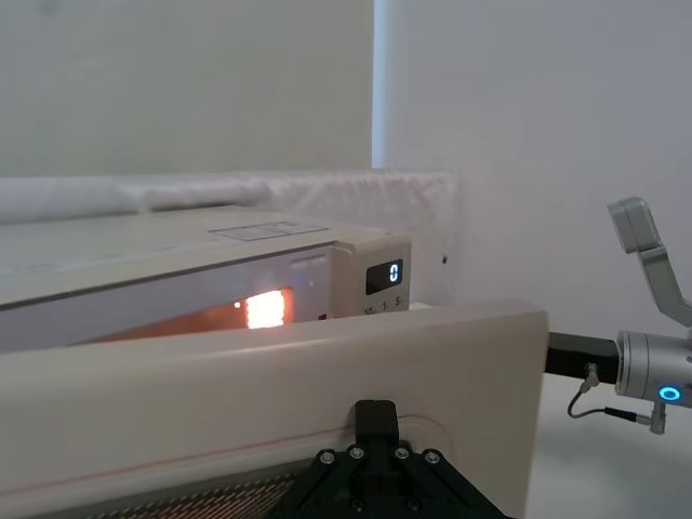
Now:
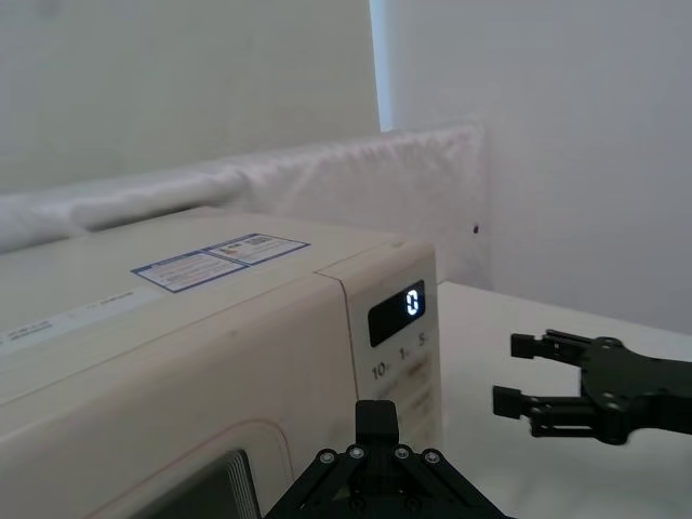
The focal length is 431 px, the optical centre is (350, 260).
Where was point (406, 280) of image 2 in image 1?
[391, 256]
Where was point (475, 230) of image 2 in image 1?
[443, 261]
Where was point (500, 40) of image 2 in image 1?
[476, 108]
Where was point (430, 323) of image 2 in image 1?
[404, 291]
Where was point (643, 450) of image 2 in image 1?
[551, 420]
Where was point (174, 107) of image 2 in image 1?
[215, 127]
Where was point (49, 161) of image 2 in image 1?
[118, 155]
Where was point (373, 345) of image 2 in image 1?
[367, 293]
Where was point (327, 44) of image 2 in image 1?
[337, 93]
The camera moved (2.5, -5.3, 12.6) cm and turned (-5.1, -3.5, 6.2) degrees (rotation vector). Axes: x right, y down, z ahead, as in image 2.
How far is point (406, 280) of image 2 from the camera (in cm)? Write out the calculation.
Same point in image 1: (391, 256)
Lens distortion: small
With the camera's turn undone = (391, 256) rotated by (5.1, 3.5, -6.2) degrees = (415, 211)
Parallax in y = 211 - 280 = -69 px
Pixels from centre = 211 - 260 = -49 px
Depth = (focal length * move down - pixels from centre * move ahead) / parallax = (431 * (-5.3) - (-49) * 12.6) / (-69) = (-2284.3 - (-617.4)) / (-69) = -1666.9 / (-69) = 24.2 cm
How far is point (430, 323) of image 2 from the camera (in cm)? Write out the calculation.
Same point in image 1: (404, 291)
Lens distortion: small
With the camera's turn undone = (404, 291) rotated by (5.1, 3.5, -6.2) degrees = (432, 245)
Parallax in y = 245 - 323 = -78 px
Pixels from centre = 245 - 260 = -15 px
Depth = (focal length * move down - pixels from centre * move ahead) / parallax = (431 * (-5.3) - (-15) * 12.6) / (-78) = (-2284.3 - (-189)) / (-78) = -2095.3 / (-78) = 26.9 cm
